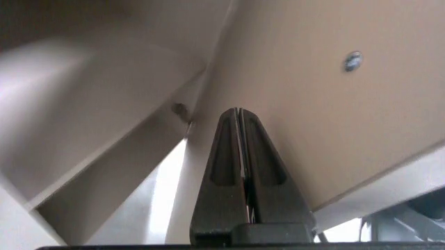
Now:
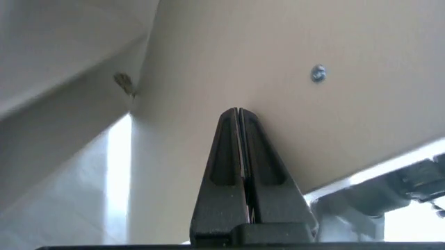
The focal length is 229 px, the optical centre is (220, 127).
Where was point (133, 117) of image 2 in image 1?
[186, 144]
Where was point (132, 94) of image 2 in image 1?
[188, 121]
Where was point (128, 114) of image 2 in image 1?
[182, 143]
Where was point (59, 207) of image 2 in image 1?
[125, 233]
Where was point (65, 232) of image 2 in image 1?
out of view
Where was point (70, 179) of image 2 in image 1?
[133, 206]
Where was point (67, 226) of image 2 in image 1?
out of view
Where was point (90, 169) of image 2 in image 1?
[150, 195]
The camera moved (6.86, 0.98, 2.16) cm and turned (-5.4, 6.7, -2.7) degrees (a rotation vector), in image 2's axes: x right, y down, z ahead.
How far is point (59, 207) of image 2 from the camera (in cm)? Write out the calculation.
Same point in image 1: (125, 233)
Lens distortion: small
Corrected for the turn = (125, 233) rotated by (5.4, -6.7, 2.7) degrees = (92, 208)
Shift in x = 92 − 59 = 33 px
Pixels from centre = 92 − 220 = -128 px
Depth = (focal length × move right − pixels from centre × move ahead) ÷ shift = (229 × 6.86 − (-128) × 2.16) ÷ 33 = (1570.94 − (-276.48)) ÷ 33 = 1847.42 ÷ 33 = 56.0 cm
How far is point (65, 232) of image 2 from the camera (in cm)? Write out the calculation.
Same point in image 1: out of view, so can't triangulate
Depth by eye ≈ 53.4 cm
